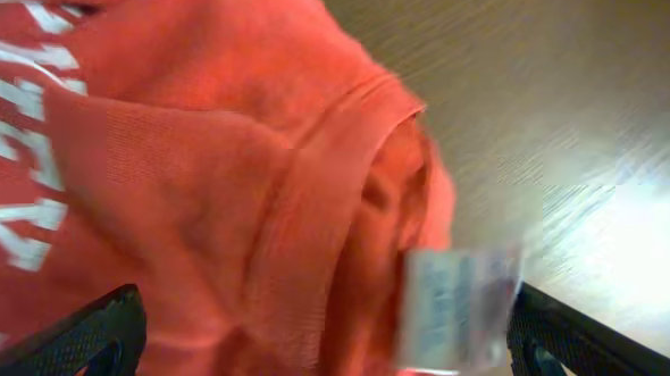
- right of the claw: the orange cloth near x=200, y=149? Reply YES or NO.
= NO
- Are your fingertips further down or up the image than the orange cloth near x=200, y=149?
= down
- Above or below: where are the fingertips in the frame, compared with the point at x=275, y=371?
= above
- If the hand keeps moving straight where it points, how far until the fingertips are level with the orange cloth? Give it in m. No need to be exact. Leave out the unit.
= 0.08
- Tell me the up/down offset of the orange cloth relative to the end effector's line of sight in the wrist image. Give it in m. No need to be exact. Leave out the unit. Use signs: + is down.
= -0.01
